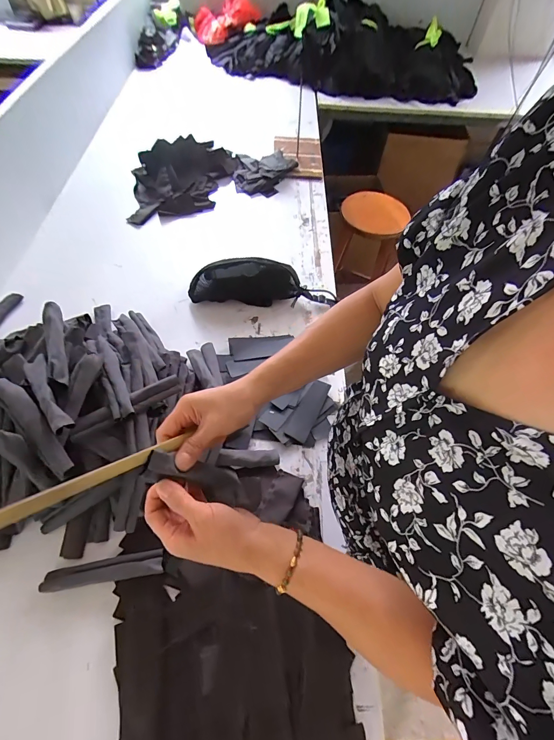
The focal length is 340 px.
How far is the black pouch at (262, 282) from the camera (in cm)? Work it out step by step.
Edges: (188, 295), (334, 295)
True span ≈ 37.1 cm
Apparent span = 334 - 188 = 146 px
Distance = focal length × true span / apparent span = 340 × 37.1 / 146 = 86.4 cm
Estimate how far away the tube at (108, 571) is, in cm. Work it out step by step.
Edges: (42, 581), (163, 560)
True span ≈ 19.4 cm
Apparent span = √((163 - 42)² + (581 - 560)²) = 123 px
Distance = focal length × true span / apparent span = 340 × 19.4 / 123 = 53.6 cm
